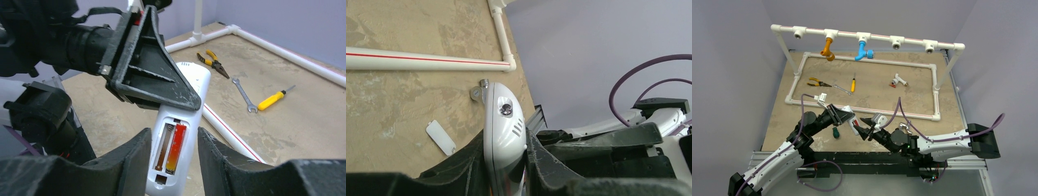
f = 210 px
Compute the depth of the spot at pixel (585, 103) in camera coordinates.
A: 306 mm
B: 787 mm
C: 491 mm
D: 1263 mm
Answer:
B
Compute the depth of the white battery cover at (441, 137) in camera coordinates.
A: 103 mm
B: 57 mm
C: 187 mm
D: 338 mm
Answer:
D
Compute the depth of the spot at pixel (480, 23) in camera coordinates.
A: 1107 mm
B: 559 mm
Answer:
B
Compute the depth of the spot at pixel (527, 18) in camera coordinates.
A: 518 mm
B: 1180 mm
C: 782 mm
Answer:
C
